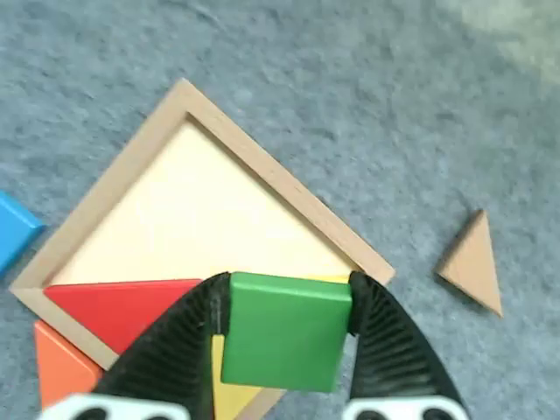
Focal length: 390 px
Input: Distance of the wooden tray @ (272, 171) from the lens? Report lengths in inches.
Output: About 6.6 inches from the camera.
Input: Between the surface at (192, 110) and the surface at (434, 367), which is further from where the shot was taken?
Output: The surface at (192, 110) is further away.
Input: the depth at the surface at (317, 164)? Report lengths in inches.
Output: About 7.0 inches from the camera.
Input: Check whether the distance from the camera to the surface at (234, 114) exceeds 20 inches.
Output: nope
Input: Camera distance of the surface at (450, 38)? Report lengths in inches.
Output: Somewhere near 6.8 inches.
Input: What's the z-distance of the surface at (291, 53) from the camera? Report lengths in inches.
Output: It's roughly 6.7 inches from the lens.
